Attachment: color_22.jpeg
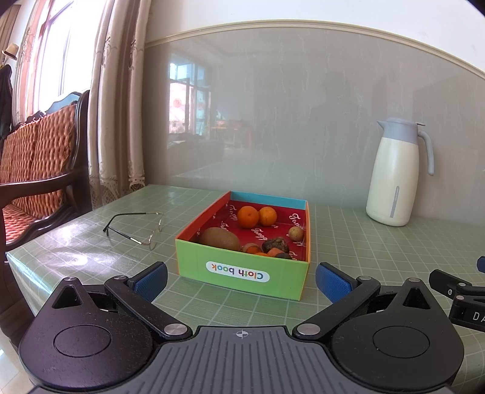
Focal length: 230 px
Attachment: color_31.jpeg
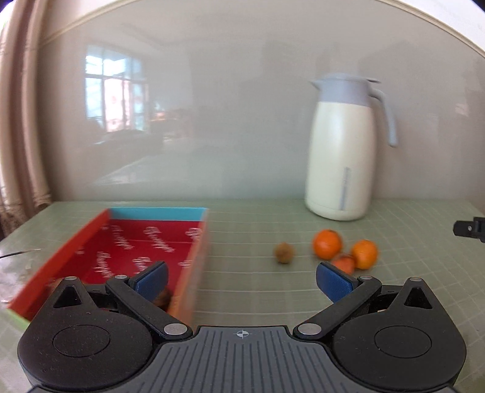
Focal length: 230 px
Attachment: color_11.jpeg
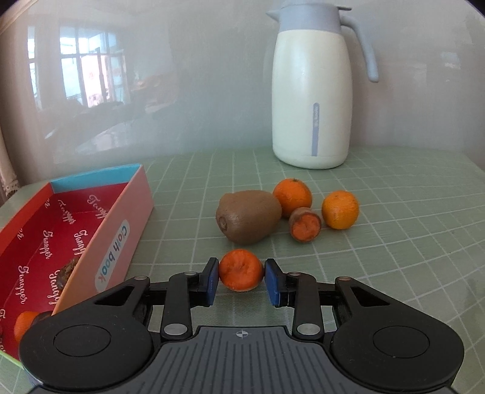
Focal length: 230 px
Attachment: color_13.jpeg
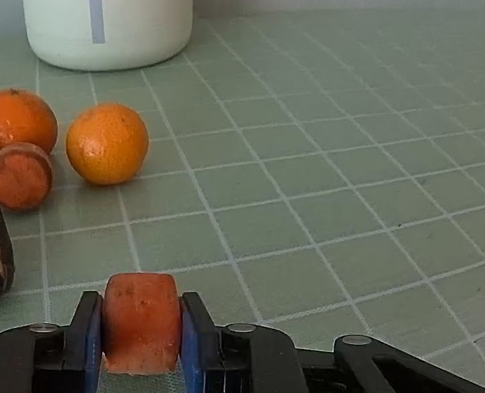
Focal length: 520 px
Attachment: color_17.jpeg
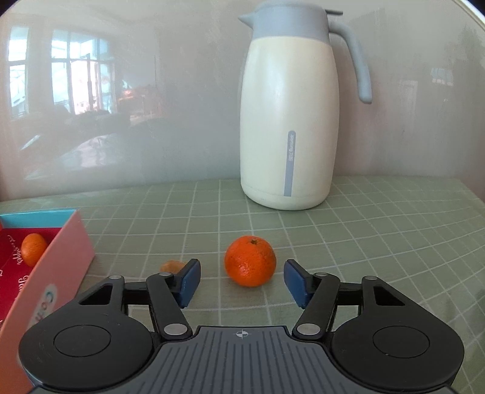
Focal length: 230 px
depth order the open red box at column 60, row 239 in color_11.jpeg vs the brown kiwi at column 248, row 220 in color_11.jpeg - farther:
the open red box
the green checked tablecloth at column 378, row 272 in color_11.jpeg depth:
166 mm
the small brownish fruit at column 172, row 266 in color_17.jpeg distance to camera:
169 mm
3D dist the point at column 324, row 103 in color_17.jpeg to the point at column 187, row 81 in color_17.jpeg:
221 mm
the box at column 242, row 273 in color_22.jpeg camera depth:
264 mm
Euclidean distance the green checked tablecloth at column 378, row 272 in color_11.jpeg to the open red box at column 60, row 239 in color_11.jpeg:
358 mm
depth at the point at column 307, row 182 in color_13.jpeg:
261 mm
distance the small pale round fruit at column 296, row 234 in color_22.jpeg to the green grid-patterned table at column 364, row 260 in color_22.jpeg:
135 mm
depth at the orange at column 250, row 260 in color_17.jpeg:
168 mm
